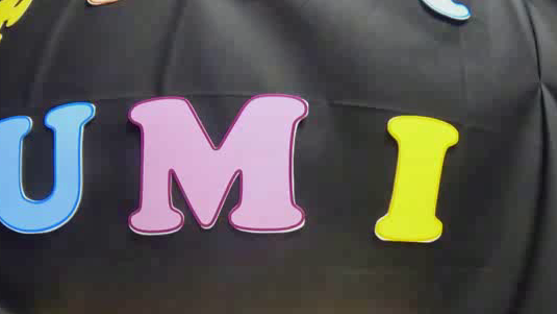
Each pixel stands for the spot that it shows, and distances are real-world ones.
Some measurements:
Question: distance from the spot at <136, 101> to the spot at <81, 250>?
Answer: The distance of the spot at <136, 101> from the spot at <81, 250> is about 38.4 centimeters.

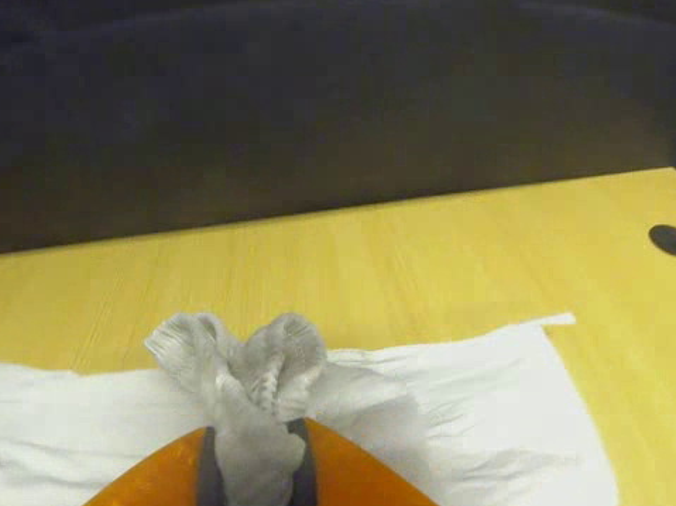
Question: distance from the spot at <227, 0> to the spot at <146, 28>?
Answer: The distance of the spot at <227, 0> from the spot at <146, 28> is about 8.4 centimeters.

